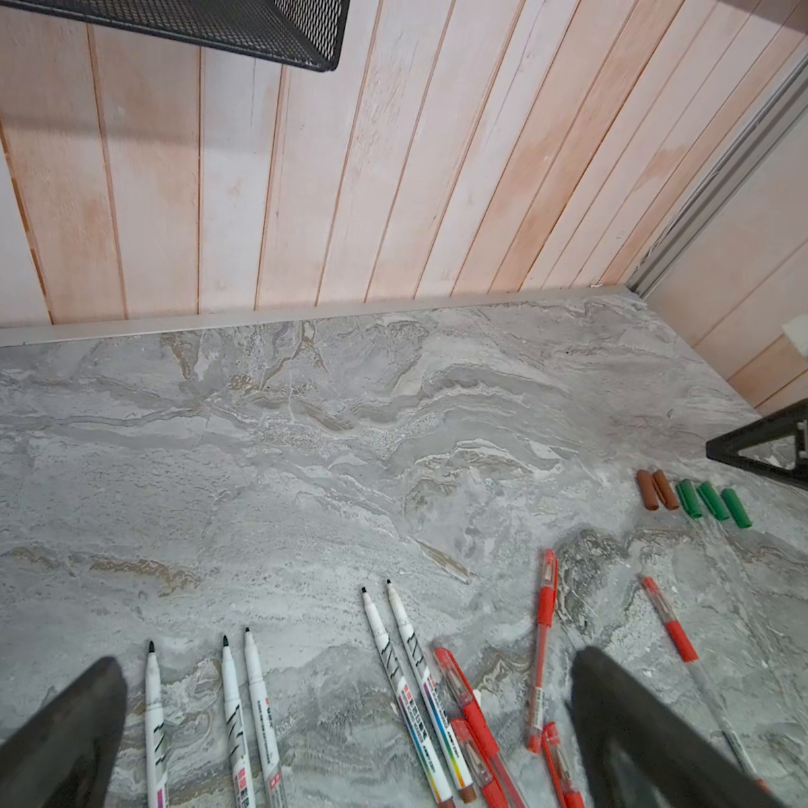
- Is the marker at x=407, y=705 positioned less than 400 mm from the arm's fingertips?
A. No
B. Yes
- B. Yes
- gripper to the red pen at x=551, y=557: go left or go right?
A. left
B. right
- B. right
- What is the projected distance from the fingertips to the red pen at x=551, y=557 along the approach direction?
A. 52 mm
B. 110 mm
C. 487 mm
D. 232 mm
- D. 232 mm
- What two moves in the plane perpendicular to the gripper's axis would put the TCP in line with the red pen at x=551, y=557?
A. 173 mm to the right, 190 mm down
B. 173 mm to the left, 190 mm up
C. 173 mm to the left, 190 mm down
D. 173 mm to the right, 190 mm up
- A. 173 mm to the right, 190 mm down
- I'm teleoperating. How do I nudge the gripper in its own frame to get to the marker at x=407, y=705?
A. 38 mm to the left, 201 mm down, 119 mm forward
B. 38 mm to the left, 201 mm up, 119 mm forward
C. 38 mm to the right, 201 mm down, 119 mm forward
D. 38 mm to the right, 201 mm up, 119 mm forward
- C. 38 mm to the right, 201 mm down, 119 mm forward
